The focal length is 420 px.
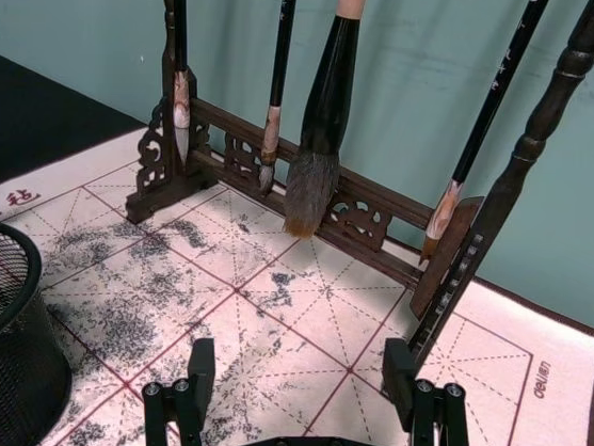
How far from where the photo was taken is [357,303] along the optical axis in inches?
12.82

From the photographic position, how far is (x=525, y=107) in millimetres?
302

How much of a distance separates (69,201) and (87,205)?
0.058 ft

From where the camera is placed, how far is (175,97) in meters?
0.30

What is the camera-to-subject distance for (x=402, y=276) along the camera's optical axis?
0.28 meters

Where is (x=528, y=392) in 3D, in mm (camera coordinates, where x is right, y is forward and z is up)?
(154, 285, -113)

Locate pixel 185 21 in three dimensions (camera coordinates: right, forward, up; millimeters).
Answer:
(-75, 277, 135)

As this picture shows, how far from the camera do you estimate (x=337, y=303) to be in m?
0.32

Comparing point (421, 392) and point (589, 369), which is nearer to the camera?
point (421, 392)

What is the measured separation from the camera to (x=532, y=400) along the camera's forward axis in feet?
0.92

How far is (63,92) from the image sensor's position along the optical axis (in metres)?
0.55

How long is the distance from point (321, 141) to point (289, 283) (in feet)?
0.44

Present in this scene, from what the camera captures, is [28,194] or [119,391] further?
[28,194]

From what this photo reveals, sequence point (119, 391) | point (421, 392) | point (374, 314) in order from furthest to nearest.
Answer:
point (374, 314), point (119, 391), point (421, 392)

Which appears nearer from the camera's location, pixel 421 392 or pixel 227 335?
pixel 421 392

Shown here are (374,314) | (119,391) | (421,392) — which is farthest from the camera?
(374,314)

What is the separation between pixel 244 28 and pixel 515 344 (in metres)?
0.35

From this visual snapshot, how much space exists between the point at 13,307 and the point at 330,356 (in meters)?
0.19

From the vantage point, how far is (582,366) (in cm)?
30.6

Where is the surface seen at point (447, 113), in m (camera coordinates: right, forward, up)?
(0.119, 0.335, 0.087)

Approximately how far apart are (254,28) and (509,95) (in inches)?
8.96

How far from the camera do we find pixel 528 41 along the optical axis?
174 mm

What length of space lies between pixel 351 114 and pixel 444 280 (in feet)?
0.61
